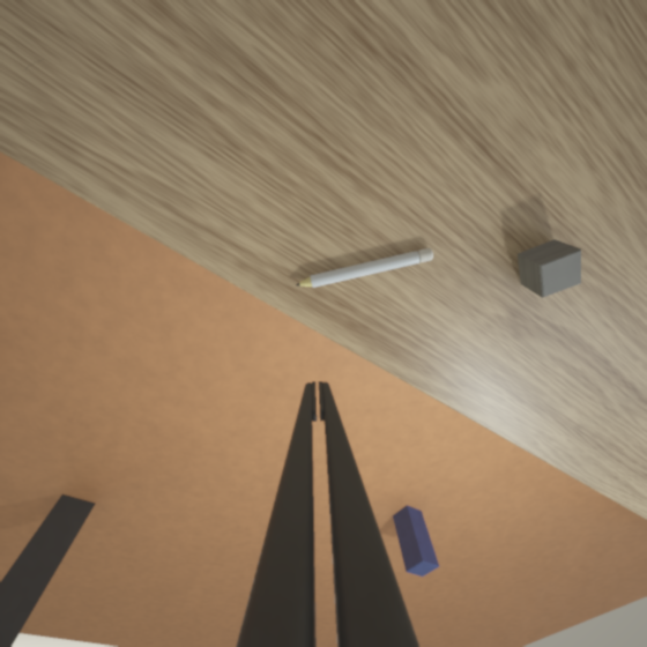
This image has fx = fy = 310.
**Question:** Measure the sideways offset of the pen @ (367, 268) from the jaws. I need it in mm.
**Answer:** That's 39 mm to the right.

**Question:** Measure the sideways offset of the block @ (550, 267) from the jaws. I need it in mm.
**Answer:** That's 157 mm to the right.

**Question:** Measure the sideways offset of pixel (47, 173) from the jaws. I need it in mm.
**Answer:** That's 158 mm to the left.

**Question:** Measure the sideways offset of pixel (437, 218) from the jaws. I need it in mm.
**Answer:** That's 85 mm to the right.

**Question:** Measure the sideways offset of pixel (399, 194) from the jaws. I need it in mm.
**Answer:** That's 57 mm to the right.

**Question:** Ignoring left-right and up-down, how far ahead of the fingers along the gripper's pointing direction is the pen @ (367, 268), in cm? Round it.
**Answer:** Roughly 12 cm.

